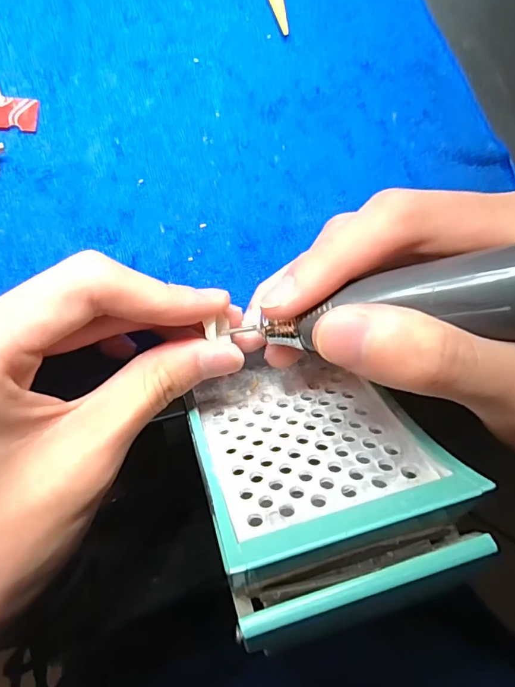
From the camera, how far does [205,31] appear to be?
0.209 meters

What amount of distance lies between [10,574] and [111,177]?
0.155 meters

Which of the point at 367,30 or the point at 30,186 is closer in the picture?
the point at 30,186

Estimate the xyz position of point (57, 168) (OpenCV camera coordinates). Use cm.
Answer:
(-8.9, -7.8, 19.0)

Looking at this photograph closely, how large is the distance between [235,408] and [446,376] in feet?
0.284

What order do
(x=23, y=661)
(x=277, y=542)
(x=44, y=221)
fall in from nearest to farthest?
(x=277, y=542)
(x=44, y=221)
(x=23, y=661)

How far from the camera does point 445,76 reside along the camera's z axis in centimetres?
22.5

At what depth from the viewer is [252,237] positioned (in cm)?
20.2

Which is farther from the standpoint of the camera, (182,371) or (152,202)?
(152,202)

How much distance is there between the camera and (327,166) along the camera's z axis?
0.690 ft

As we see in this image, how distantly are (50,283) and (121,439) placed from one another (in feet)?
0.172

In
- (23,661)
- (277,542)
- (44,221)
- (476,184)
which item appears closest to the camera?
(277,542)

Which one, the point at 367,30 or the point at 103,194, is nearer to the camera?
the point at 103,194

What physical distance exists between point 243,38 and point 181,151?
0.218ft

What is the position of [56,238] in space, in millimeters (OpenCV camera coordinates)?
(-88, -45, 187)

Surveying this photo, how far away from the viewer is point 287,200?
20.6cm

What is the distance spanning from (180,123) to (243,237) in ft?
0.201

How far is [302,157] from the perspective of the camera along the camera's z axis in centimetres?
20.9

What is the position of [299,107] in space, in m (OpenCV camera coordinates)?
(0.019, -0.112, 0.212)

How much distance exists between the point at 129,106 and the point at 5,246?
86 millimetres

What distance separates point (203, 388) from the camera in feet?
0.600

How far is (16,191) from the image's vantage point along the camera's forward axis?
0.610 feet

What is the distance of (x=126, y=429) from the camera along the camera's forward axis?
0.141 metres
